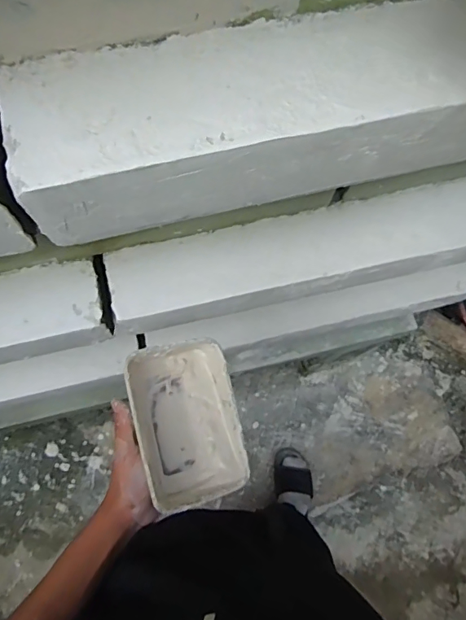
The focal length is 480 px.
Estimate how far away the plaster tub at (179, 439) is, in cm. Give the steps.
Edges: (166, 346), (202, 505)
Actual size ≈ 17.8 cm
Size in the image = √((202 − 166)² + (505 − 346)²) = 163 px
Depth = focal length × actual size / size in the image = 480 × 17.8 / 163 = 52.4 cm
